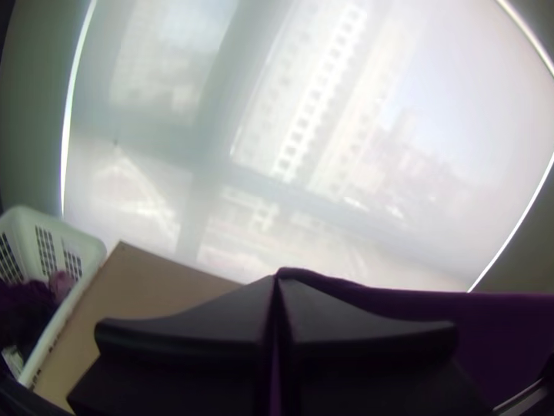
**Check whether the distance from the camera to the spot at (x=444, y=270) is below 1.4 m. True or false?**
true

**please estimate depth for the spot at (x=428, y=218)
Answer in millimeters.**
Maybe 896 mm.

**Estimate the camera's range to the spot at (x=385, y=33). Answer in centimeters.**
61.0 cm from the camera.

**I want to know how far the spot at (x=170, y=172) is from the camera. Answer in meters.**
Looks like 0.782 m.

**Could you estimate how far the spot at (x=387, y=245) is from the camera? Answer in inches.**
37.4 in or so.

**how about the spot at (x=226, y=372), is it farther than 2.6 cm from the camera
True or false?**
true

